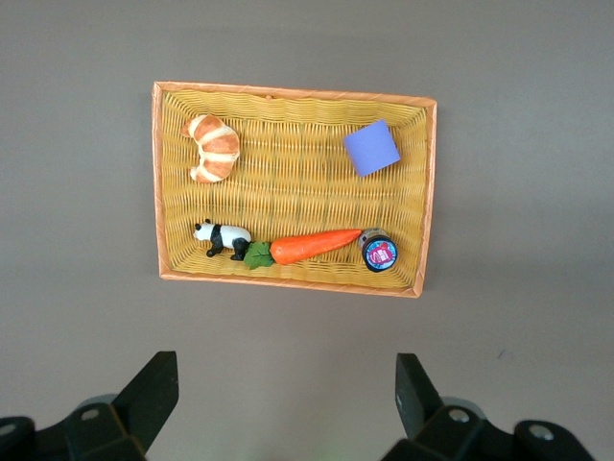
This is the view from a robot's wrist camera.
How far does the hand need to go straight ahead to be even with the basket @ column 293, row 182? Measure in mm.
435 mm
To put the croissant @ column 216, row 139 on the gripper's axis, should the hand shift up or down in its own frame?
up
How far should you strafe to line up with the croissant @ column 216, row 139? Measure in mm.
left by 125 mm
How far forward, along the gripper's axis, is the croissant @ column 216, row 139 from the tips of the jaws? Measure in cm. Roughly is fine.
39 cm
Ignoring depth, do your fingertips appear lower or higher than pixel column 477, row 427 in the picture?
higher
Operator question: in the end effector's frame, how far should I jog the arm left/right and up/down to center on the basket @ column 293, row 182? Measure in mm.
left by 17 mm / up by 106 mm
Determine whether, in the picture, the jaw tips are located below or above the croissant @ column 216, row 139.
below
